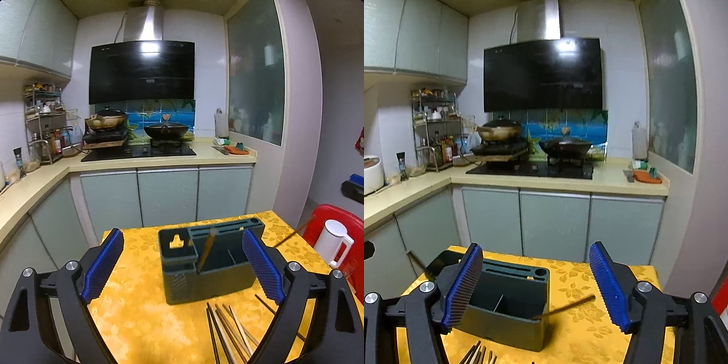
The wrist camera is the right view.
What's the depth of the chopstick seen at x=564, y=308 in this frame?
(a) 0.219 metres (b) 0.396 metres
(a)
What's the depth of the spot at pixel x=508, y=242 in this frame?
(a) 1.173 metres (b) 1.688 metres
(a)
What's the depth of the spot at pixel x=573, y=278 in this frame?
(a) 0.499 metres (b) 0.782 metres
(a)
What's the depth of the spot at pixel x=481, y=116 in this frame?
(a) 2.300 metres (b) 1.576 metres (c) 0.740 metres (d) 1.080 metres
(b)
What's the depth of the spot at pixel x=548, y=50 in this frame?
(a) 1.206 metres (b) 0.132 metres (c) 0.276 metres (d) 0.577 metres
(a)
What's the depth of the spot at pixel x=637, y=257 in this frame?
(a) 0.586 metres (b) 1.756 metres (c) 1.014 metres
(c)
